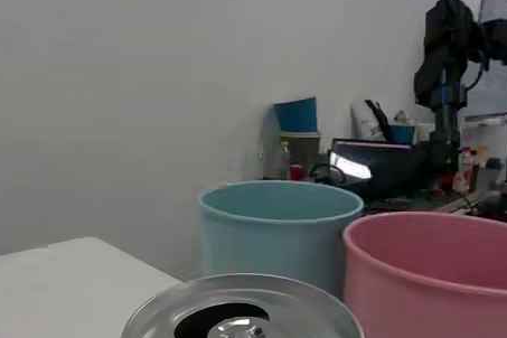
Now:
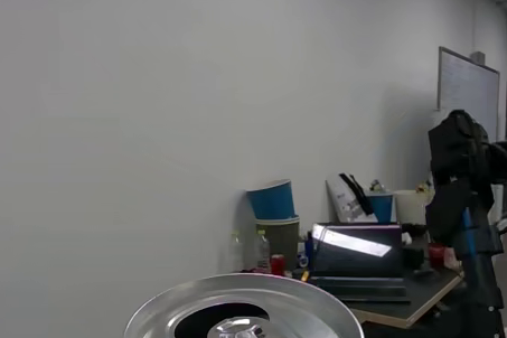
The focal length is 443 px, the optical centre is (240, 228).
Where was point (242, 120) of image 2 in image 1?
[275, 33]
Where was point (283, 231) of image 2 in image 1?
[305, 143]
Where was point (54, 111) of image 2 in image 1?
[104, 4]
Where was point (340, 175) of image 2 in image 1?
[366, 101]
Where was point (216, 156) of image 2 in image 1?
[248, 65]
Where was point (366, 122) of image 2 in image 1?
[398, 51]
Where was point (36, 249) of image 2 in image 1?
[84, 130]
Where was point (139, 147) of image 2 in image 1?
[178, 47]
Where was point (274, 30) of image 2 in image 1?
out of view
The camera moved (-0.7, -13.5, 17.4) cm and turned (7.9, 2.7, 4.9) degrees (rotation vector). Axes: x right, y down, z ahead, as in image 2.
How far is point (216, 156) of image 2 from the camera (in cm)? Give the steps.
In image 1: (248, 65)
Lens distortion: small
Without the rotation = (248, 65) rotated by (-7.9, -2.7, -4.9) degrees = (216, 132)
Parallax in y = 132 − 156 = -24 px
Pixels from centre = 132 − 228 = -96 px
Depth = (focal length × move down − pixels from centre × move ahead) ÷ parallax = (443 × (-13.5) − (-96) × 17.4) ÷ (-24) = (-5980.5 − (-1670.4)) ÷ (-24) = -4310.1 ÷ (-24) = 179.6 cm
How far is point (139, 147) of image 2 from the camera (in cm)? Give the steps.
In image 1: (178, 47)
Lens distortion: small
Without the rotation = (178, 47) rotated by (-7.9, -2.7, -4.9) degrees = (148, 120)
Parallax in y = 120 − 147 = -27 px
Pixels from centre = 120 − 228 = -108 px
Depth = (focal length × move down − pixels from centre × move ahead) ÷ parallax = (443 × (-13.5) − (-108) × 17.4) ÷ (-27) = (-5980.5 − (-1879.2)) ÷ (-27) = -4101.3 ÷ (-27) = 151.9 cm
